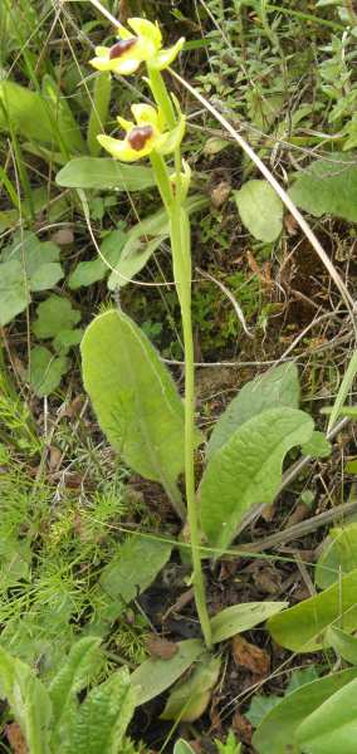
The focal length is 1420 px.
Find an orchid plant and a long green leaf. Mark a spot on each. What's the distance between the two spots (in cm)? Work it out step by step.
Orchid plant: pixel (161, 407), depth ≈ 41.0 cm
Long green leaf: pixel (133, 398), depth ≈ 40.8 cm
Offset across the image ≈ 0.8 cm
Depth offset = 41.0 - 40.8 = 0.2 cm
Straight-line distance = √(offset across the image² + depth offset²) = √(0.8² + 0.2²) = 0.8 cm
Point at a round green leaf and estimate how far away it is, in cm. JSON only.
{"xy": [260, 210], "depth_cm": 44.2}
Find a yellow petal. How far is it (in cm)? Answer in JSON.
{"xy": [123, 148], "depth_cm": 31.3}
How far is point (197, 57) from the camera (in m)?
0.487
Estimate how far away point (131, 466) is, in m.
0.421
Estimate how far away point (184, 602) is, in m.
0.411
